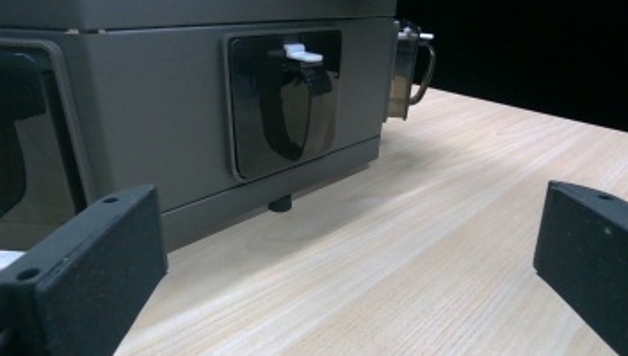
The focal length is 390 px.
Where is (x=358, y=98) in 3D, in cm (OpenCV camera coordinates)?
(3.2, -5.8, 28.0)

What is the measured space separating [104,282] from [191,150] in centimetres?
14.0

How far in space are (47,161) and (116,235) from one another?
0.411ft

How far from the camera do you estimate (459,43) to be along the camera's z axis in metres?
0.982

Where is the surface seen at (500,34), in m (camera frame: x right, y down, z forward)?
(0.448, -0.344, 0.907)

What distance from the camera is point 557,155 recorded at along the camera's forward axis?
0.367 meters

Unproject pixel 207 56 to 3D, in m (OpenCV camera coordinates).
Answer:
(-0.052, -0.059, 0.186)

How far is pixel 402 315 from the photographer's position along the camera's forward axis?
0.599 feet

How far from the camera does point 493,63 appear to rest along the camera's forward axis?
0.937m

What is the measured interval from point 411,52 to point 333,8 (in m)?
0.111

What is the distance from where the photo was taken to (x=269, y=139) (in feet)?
0.754

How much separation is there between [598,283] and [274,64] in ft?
0.576

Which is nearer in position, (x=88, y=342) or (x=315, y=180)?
(x=88, y=342)

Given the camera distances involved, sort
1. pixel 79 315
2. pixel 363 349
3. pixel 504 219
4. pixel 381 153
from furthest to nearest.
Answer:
pixel 381 153 → pixel 504 219 → pixel 363 349 → pixel 79 315

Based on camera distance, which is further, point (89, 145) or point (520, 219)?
point (520, 219)

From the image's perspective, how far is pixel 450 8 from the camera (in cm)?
96.9

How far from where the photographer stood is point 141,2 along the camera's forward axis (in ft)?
0.518

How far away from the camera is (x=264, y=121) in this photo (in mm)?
223

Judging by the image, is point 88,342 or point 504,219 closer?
point 88,342

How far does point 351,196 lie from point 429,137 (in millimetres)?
159

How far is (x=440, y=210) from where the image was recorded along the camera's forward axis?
0.268 meters

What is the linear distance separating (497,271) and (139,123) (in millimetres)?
199

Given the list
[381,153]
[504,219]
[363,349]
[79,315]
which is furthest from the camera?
[381,153]
